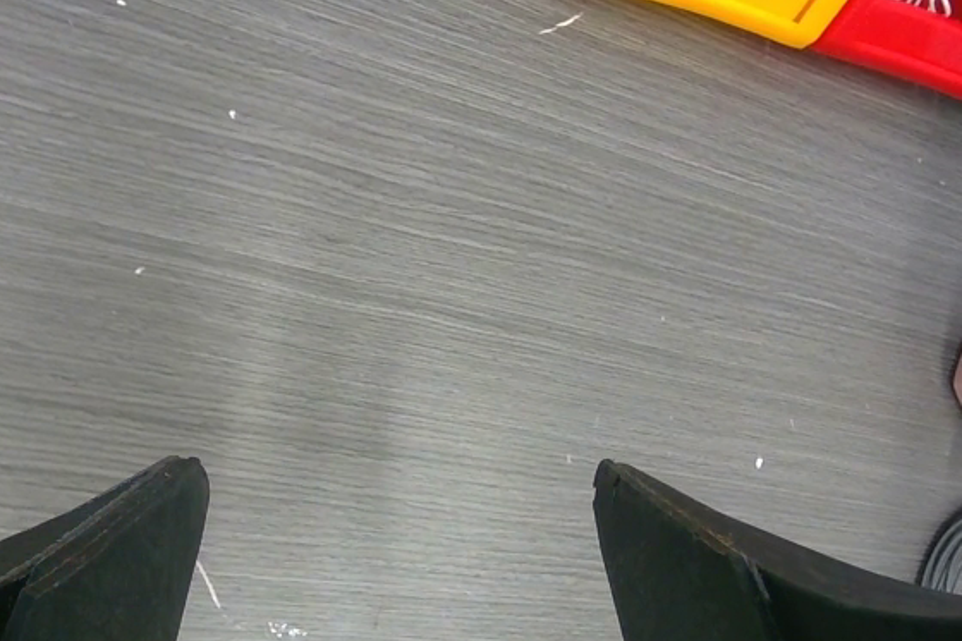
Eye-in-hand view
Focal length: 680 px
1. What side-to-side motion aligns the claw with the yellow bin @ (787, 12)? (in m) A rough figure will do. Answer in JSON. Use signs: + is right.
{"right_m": 0.18}
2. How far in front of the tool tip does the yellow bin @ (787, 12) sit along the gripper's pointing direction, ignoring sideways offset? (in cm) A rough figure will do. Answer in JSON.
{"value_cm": 25}
